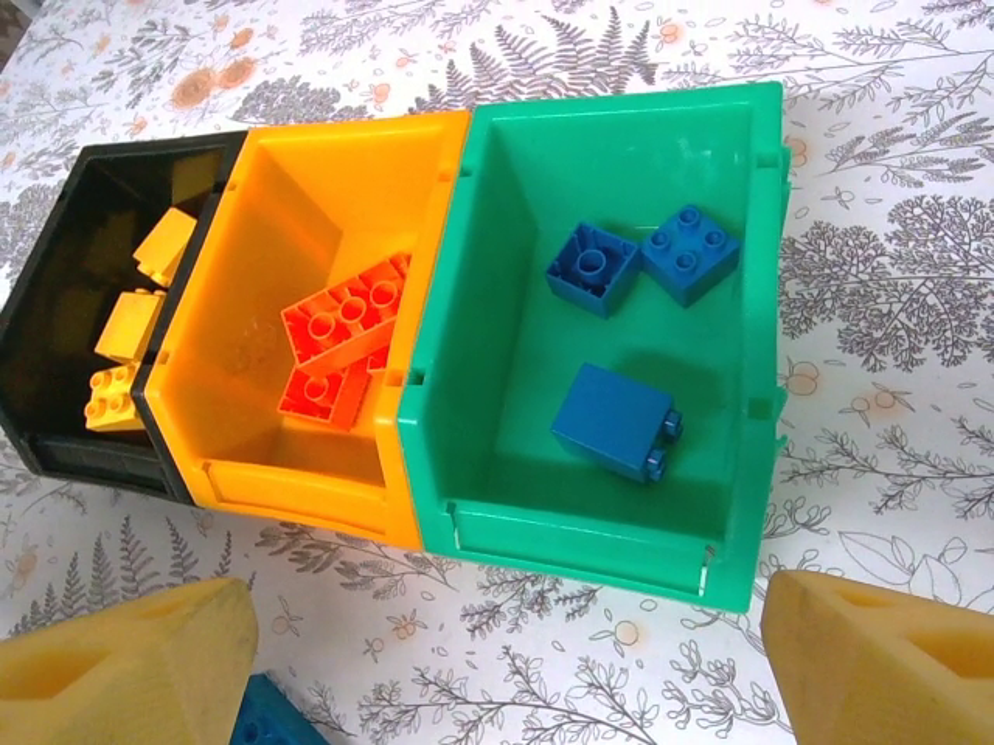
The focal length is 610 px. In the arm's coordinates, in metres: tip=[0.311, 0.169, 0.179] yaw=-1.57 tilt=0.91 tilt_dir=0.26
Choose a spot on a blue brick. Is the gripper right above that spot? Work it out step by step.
Blue brick: at (615, 419)
Spot straight below the gripper: (640, 629)
Offset right in the picture ≈ 0.003 m
Offset up in the picture ≈ 0.074 m
Picture right, in the arm's axes = (cos(yaw), sin(yaw)) = (cos(-1.57), sin(-1.57)) = (0.001, -1.000)
Picture up, in the arm's axes = (-sin(yaw), cos(yaw)) = (1.000, 0.001)
Move = offset right × picture right + offset up × picture up = 0.003 × (0.001, -1.000) + 0.074 × (1.000, 0.001) = (0.074, -0.003) m
Target = tip + move = (0.311, 0.169) + (0.074, -0.003) = (0.385, 0.166) m
Distance to move = √(0.074² + (-0.003)²) = 0.074 m
Lined up (within 0.02 m)? 0.074 ≥ 0.02, so no
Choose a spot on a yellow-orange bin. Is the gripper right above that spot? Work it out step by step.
Yellow-orange bin: at (322, 200)
Spot straight below the gripper: (640, 629)
Offset right in the picture ≈ -0.141 m
Offset up in the picture ≈ 0.216 m
Picture right, in the arm's axes = (cos(yaw), sin(yaw)) = (cos(-1.57), sin(-1.57)) = (0.001, -1.000)
Picture up, in the arm's axes = (-sin(yaw), cos(yaw)) = (1.000, 0.001)
Move = offset right × picture right + offset up × picture up = -0.141 × (0.001, -1.000) + 0.216 × (1.000, 0.001) = (0.216, 0.141) m
Target = tip + move = (0.311, 0.169) + (0.216, 0.141) = (0.527, 0.310) m
Distance to move = √(0.216² + 0.141²) = 0.258 m
Lined up (within 0.02 m)? 0.258 ≥ 0.02, so no
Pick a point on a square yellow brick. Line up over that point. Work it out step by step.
Square yellow brick: at (160, 252)
Spot straight below the gripper: (640, 629)
Offset right in the picture ≈ -0.251 m
Offset up in the picture ≈ 0.210 m
Picture right, in the arm's axes = (cos(yaw), sin(yaw)) = (cos(-1.57), sin(-1.57)) = (0.001, -1.000)
Picture up, in the arm's axes = (-sin(yaw), cos(yaw)) = (1.000, 0.001)
Move = offset right × picture right + offset up × picture up = -0.251 × (0.001, -1.000) + 0.210 × (1.000, 0.001) = (0.210, 0.251) m
Target = tip + move = (0.311, 0.169) + (0.210, 0.251) = (0.521, 0.420) m
Distance to move = √(0.210² + 0.251²) = 0.327 m
Lined up before the move (within 0.02 m)? 0.327 ≥ 0.02, so no
